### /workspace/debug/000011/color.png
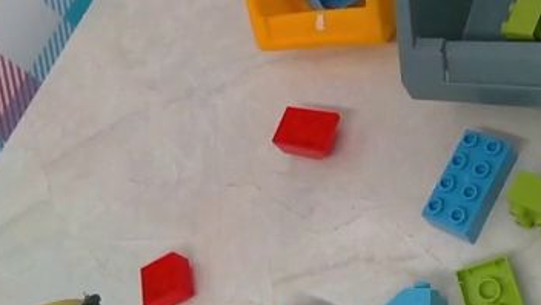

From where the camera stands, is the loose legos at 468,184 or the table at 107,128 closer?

The loose legos is closer.

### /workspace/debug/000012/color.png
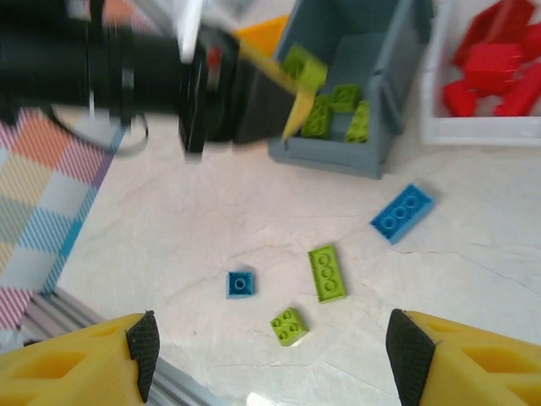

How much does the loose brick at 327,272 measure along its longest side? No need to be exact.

About 6 cm, I think.

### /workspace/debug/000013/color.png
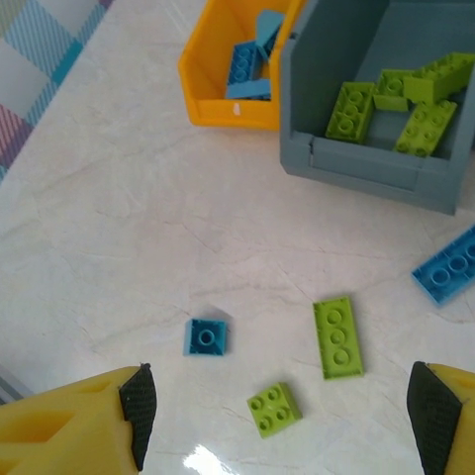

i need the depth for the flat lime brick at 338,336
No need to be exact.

32 cm or so.

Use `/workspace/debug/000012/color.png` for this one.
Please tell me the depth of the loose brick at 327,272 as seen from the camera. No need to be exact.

Depth: 39 cm.

